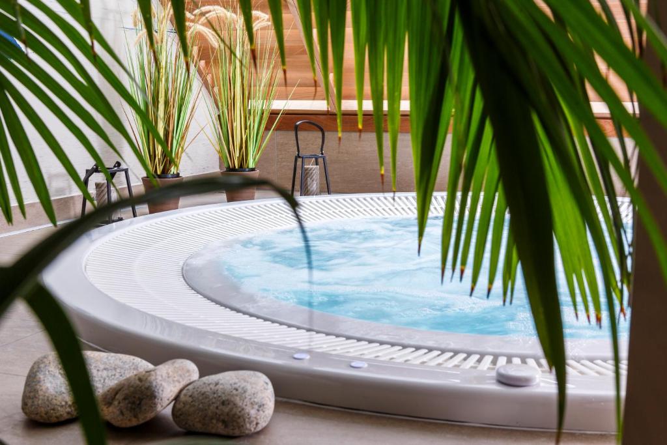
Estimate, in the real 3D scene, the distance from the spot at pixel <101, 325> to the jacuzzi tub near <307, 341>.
about 0.6 meters
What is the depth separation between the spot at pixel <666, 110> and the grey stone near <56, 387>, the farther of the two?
about 1.0 meters
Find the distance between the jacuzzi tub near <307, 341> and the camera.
about 3.4 meters
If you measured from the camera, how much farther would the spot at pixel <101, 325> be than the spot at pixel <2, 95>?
about 1.1 meters
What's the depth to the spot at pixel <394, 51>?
about 2.1 meters
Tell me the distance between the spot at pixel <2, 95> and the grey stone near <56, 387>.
about 1.1 meters
